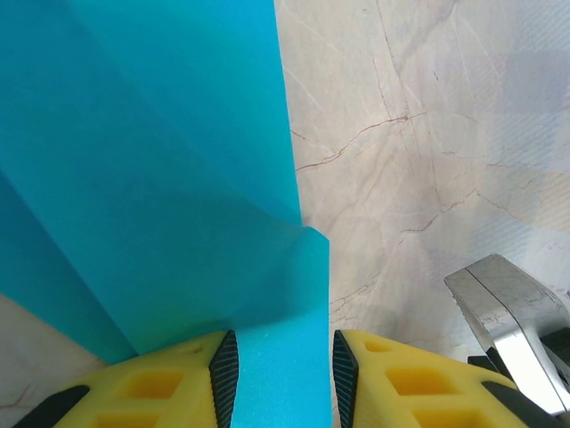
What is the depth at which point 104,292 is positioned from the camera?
0.069 meters

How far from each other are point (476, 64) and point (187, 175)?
0.140 metres

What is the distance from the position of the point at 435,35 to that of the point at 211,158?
0.100 metres

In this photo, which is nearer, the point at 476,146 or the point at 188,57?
the point at 188,57

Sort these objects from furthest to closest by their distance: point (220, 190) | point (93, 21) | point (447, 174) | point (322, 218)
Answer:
point (447, 174) > point (322, 218) > point (220, 190) > point (93, 21)

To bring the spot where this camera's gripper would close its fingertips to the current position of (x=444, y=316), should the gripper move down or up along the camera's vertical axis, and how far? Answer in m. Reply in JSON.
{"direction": "down", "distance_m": 0.022}

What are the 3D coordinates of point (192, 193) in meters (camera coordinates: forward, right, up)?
(0.076, -0.019, 0.005)

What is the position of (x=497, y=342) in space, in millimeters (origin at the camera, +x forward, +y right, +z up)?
(106, 66, -39)

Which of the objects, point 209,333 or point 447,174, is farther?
point 447,174

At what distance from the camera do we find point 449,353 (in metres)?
0.216

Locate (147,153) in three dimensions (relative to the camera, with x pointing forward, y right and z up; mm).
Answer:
(68, -26, 12)

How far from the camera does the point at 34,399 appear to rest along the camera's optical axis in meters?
0.065

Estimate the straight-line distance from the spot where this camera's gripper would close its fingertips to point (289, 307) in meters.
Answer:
0.014

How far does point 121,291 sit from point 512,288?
118mm

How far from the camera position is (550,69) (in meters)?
0.215

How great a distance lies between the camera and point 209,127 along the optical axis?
0.247 ft

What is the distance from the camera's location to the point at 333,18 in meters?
0.091

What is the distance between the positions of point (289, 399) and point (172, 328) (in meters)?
0.057

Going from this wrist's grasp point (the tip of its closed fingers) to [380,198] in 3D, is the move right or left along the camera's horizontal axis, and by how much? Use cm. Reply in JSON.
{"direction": "right", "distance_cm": 3.5}

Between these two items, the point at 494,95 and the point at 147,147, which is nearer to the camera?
the point at 147,147

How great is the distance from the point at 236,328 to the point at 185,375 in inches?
1.07

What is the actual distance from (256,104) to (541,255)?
0.354 m

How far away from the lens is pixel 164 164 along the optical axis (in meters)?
0.071

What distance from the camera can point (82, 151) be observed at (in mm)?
61

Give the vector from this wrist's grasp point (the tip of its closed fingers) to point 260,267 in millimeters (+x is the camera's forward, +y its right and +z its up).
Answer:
(1, -6, 21)

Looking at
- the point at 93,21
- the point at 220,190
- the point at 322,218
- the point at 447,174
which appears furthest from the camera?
the point at 447,174

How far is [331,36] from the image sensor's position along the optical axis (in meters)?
0.092
